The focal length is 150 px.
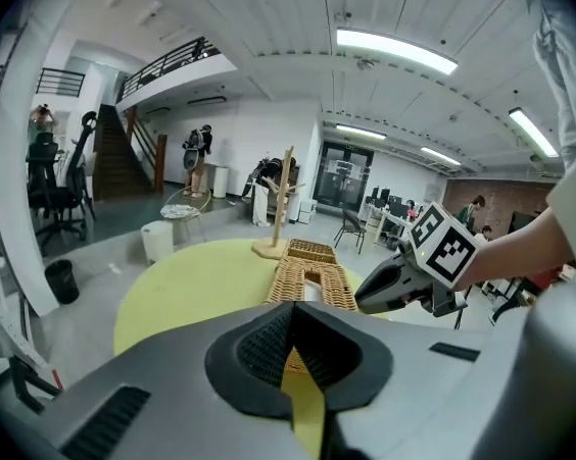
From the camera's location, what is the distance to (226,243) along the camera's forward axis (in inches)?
20.65

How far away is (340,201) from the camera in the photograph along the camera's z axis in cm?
482.2

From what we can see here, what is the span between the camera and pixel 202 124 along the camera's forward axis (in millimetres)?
3075

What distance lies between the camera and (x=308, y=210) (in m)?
3.56

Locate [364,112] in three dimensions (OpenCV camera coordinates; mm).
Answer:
(1647, -2552, 2638)

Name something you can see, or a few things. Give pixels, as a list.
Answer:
- railed balcony (170,62)
- panelled ceiling (272,17)

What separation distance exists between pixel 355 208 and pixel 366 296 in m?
5.05

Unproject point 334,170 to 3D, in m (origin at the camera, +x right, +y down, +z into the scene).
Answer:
(1.470, -1.879, 4.569)

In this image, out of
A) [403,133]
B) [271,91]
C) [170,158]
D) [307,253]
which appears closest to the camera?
[307,253]

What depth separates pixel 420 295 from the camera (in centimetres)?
16.6

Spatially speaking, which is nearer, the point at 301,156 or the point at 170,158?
the point at 301,156

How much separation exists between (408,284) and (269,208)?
3.10 m

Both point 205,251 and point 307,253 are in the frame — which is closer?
point 307,253

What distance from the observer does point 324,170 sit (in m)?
4.65

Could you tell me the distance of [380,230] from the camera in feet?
9.99

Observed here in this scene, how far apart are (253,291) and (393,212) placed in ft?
9.79

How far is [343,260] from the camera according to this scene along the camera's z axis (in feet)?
6.96

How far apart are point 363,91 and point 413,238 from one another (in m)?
3.17
